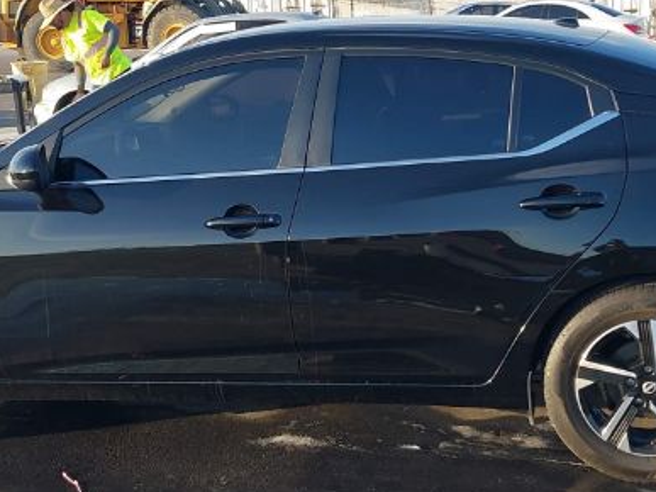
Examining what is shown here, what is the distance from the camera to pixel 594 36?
4320 millimetres

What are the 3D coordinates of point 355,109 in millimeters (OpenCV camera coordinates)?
(103, -516, 4097)

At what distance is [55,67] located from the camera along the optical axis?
50.5 ft

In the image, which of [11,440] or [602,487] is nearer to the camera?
[602,487]

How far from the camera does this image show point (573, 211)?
385cm

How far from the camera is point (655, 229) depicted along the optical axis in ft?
12.5

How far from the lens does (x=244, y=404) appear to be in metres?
4.26

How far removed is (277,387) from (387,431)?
69cm

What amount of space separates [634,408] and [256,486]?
1.45 metres

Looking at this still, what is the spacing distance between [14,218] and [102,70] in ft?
19.4

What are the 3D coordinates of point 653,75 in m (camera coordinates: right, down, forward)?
(1.20, -0.63, 3.99)

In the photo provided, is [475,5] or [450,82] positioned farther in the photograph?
[475,5]

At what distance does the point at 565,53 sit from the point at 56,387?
237cm

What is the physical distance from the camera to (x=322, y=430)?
15.4 ft

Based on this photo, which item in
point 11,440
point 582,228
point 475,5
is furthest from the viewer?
point 475,5

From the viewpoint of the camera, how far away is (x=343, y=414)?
15.9 feet

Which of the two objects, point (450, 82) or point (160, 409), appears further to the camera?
point (160, 409)

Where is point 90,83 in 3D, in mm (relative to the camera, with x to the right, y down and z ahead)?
(-2227, -1520, 10178)

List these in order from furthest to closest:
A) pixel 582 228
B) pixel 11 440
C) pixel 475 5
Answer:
pixel 475 5
pixel 11 440
pixel 582 228

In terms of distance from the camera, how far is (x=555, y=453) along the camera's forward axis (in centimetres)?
432

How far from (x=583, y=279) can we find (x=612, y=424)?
0.56 metres

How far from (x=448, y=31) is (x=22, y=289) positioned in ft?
6.34

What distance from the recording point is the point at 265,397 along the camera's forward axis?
421 centimetres
